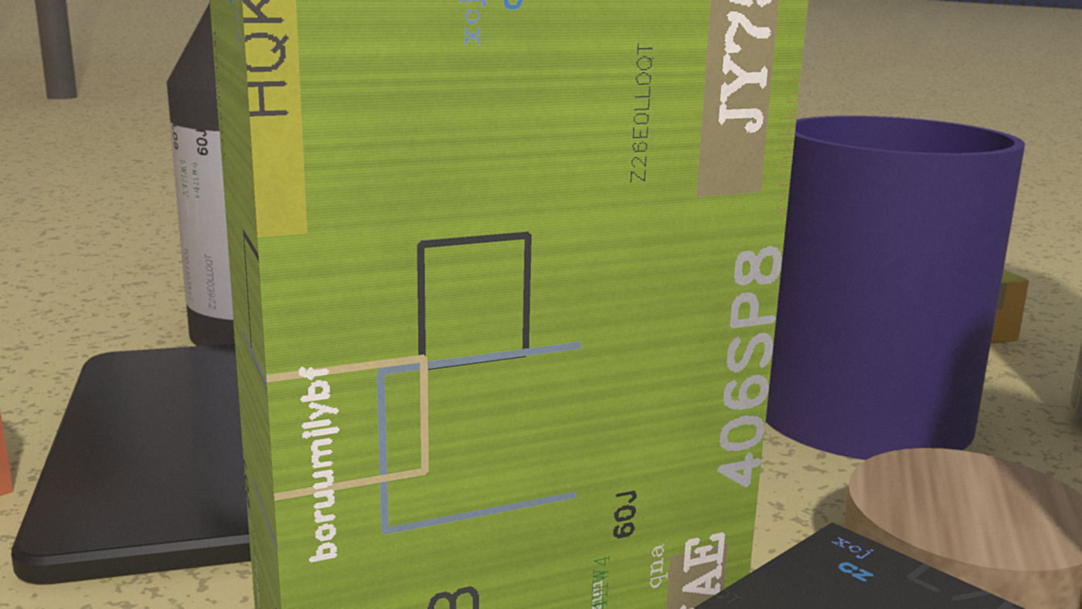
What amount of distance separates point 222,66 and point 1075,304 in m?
0.45

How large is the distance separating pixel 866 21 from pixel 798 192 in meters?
2.40

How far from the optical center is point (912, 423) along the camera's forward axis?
333 millimetres

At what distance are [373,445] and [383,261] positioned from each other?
0.03 m

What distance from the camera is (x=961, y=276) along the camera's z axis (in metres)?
0.32

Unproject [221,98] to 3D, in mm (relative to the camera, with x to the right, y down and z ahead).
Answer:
(-53, -34, 176)

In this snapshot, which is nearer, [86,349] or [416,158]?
[416,158]

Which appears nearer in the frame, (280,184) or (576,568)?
(280,184)

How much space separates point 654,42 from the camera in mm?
169

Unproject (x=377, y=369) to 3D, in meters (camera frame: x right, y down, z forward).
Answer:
(-0.026, 0.010, 0.167)

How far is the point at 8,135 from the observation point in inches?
33.05

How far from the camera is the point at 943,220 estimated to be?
311 millimetres

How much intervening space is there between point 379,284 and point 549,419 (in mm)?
40

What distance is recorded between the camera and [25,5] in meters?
2.35

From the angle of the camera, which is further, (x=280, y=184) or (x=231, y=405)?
(x=231, y=405)

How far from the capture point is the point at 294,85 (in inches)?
5.86

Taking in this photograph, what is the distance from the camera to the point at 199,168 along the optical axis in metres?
0.39
